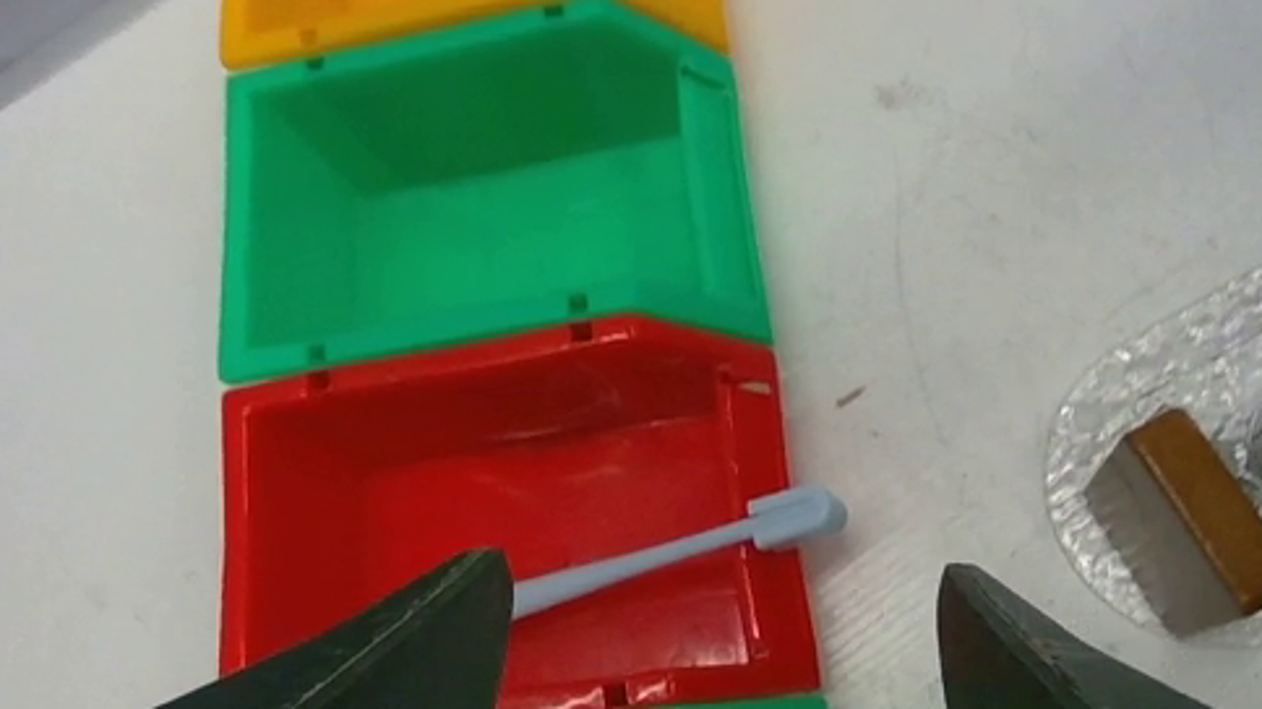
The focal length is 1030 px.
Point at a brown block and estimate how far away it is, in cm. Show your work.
Location: (1190, 533)
Endpoints: (1125, 438), (1243, 616)
Span in pixels = √((1243 - 1125)² + (616 - 438)²) = 214 px
Actual span ≈ 5.7 cm
Depth = focal length × actual span / span in pixels = 1030 × 5.7 / 214 = 27.4 cm
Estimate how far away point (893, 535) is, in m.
0.372
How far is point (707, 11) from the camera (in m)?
0.390
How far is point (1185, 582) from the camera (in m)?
0.301
